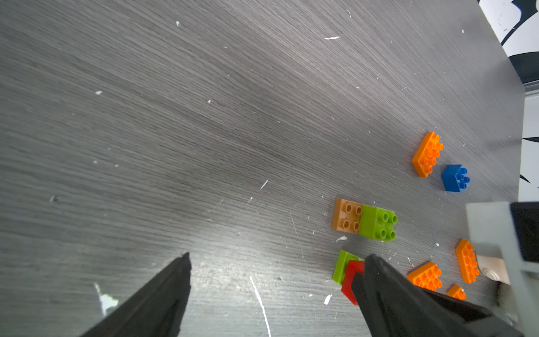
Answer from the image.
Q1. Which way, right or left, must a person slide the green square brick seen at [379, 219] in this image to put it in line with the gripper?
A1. Left

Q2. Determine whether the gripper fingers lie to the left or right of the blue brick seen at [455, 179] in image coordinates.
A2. Left

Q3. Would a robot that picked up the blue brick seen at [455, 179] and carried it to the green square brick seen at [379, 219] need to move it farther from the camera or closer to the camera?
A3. Closer

